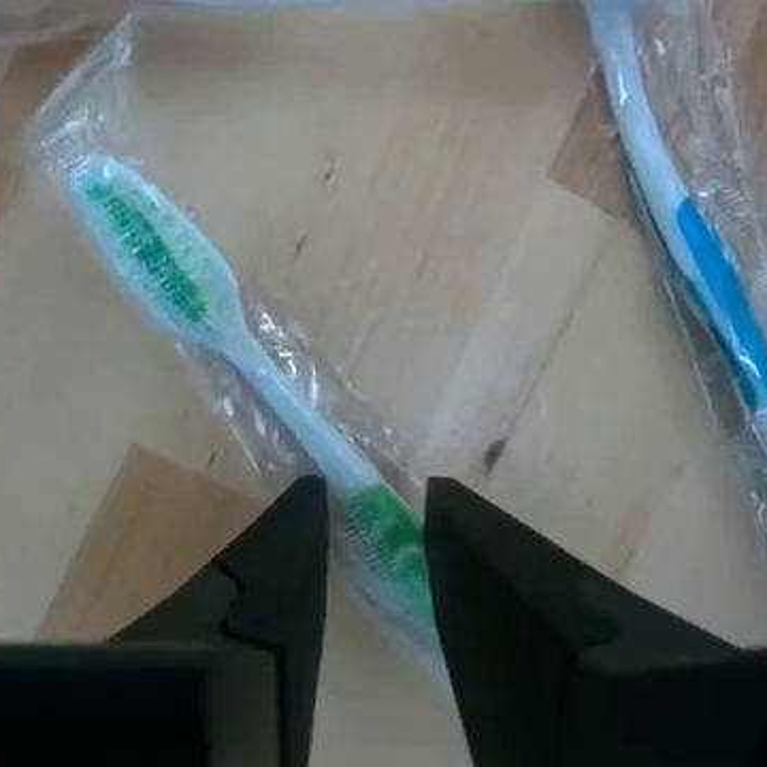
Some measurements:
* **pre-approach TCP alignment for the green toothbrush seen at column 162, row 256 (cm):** left 3.4; up 3.6
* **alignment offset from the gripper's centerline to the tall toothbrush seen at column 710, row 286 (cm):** right 6.0; up 3.0
